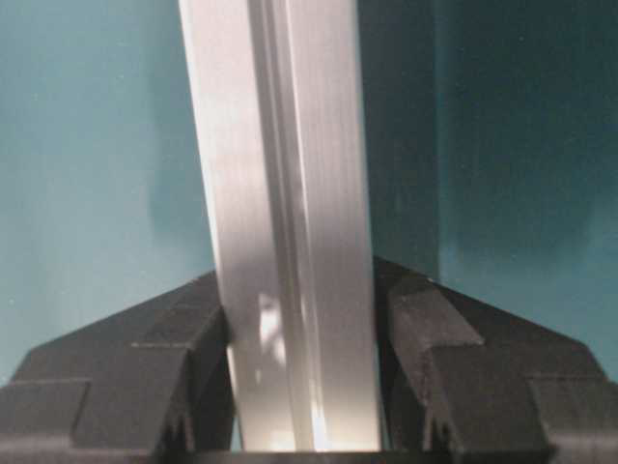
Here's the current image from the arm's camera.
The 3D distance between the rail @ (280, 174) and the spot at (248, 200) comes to 8 mm.
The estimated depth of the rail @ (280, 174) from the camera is 111 mm.
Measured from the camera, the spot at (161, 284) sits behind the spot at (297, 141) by 68 mm.
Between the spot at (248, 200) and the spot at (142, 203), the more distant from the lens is the spot at (142, 203).
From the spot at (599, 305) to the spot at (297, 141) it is 107 mm.
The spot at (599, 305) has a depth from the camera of 169 mm.
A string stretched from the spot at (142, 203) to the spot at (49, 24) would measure 49 mm.
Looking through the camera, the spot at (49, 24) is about 153 mm away.
